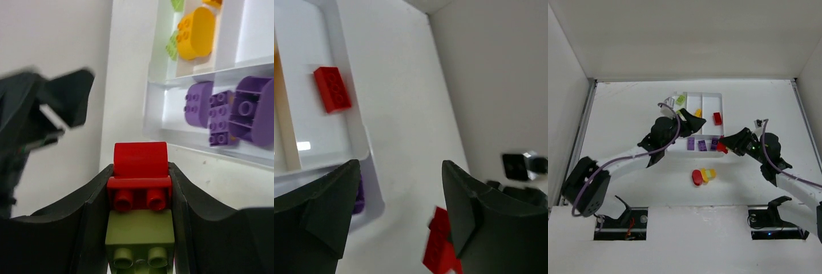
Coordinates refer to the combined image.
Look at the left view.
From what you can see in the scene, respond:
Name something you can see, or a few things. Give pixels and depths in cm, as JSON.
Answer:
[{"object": "held red brick", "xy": [140, 160], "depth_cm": 12.6}, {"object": "olive-green brick", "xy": [138, 237], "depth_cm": 9.8}]

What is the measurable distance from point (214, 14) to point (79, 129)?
2.053 ft

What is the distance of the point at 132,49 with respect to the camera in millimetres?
576

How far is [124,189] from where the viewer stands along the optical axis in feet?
0.353

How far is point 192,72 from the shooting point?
0.325 meters

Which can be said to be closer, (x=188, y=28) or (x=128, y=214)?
(x=128, y=214)

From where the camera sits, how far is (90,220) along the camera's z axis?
0.080 meters

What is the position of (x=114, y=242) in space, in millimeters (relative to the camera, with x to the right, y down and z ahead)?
(-10, 46, 97)

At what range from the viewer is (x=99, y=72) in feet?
2.712

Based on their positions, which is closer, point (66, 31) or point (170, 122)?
point (170, 122)

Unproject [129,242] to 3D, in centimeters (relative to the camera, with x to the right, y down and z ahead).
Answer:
(-0.3, 4.5, 9.6)

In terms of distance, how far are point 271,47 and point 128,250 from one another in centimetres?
23.3

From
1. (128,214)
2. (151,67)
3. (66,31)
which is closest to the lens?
(128,214)

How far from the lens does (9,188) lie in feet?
1.008

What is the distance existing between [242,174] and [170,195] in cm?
17.5

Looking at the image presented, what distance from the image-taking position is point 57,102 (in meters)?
0.261

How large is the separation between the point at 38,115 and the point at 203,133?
0.209m

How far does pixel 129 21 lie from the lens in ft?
1.998
